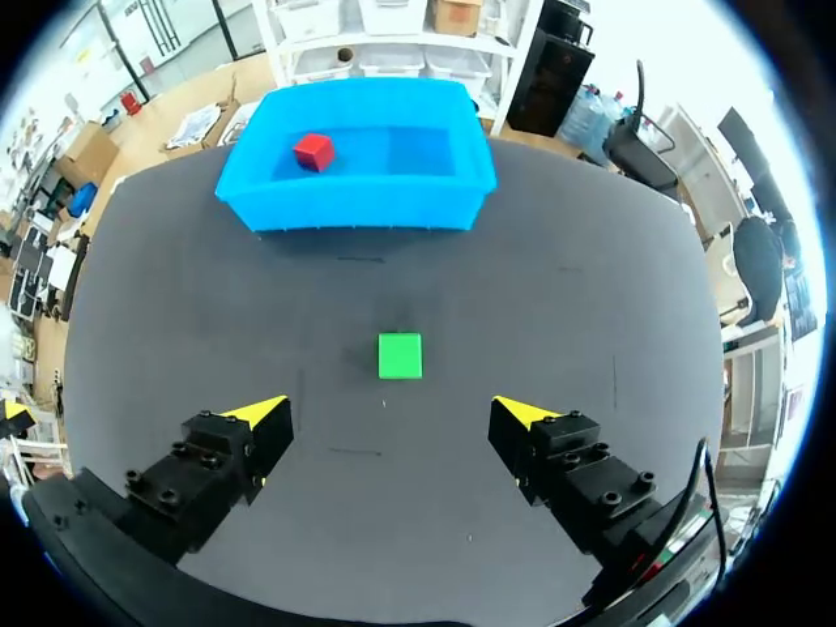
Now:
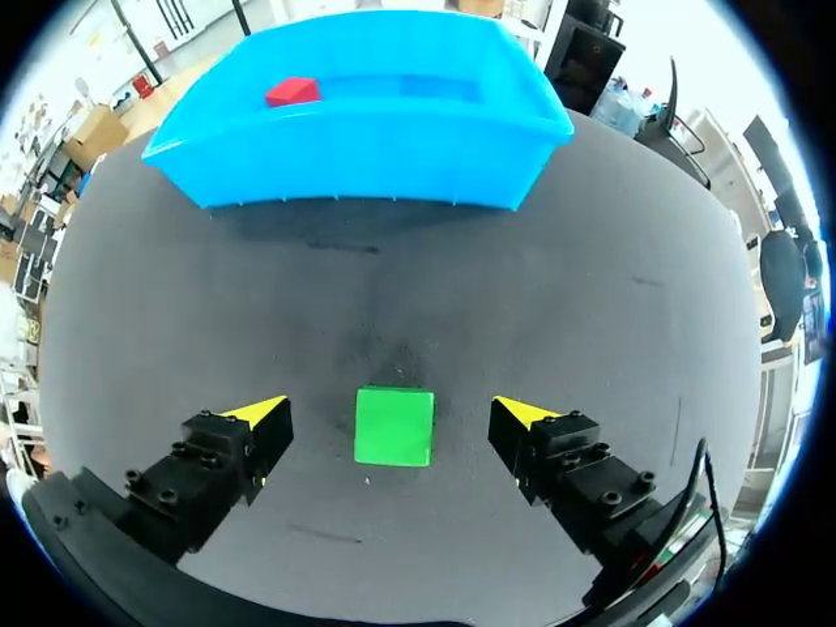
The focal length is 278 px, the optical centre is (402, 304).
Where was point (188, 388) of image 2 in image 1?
[252, 356]
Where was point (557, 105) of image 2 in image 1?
[488, 167]
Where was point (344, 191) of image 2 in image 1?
[359, 223]
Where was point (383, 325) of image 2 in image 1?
[388, 304]
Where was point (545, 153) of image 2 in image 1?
[479, 197]
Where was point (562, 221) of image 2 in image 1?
[501, 234]
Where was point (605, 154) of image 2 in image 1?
[544, 179]
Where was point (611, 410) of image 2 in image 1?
[543, 357]
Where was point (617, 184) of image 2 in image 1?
[550, 202]
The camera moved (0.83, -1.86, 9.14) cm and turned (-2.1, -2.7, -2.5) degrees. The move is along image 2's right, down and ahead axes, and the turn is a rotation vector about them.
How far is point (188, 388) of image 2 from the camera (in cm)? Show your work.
Match in image 1: (252, 356)
Lens distortion: too large to triangulate
Depth by eye ≈ 12.1 cm
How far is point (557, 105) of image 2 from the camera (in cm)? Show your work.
Match in image 1: (488, 167)
Lens distortion: too large to triangulate
Depth by eye ≈ 8.1 cm
